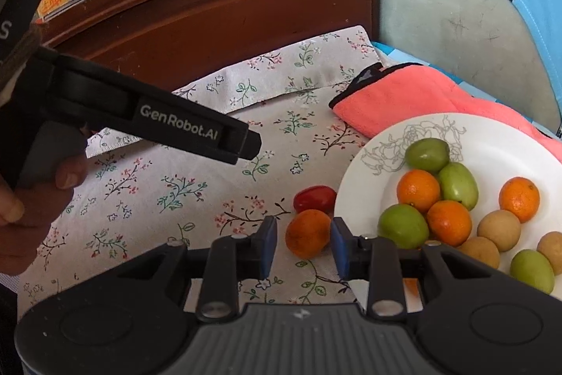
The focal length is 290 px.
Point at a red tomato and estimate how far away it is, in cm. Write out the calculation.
Location: (314, 199)
Edges: (293, 198), (335, 200)
Apparent span = √((335 - 293)² + (200 - 198)²) = 42 px
True span ≈ 2.9 cm
Distance = focal length × true span / apparent span = 290 × 2.9 / 42 = 20.0 cm
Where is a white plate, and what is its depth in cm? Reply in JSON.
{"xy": [513, 142], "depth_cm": 20.4}
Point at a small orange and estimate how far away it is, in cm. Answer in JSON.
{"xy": [308, 234], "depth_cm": 17.0}
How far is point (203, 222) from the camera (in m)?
0.212
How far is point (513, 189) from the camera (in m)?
0.158
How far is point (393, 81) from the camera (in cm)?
27.1
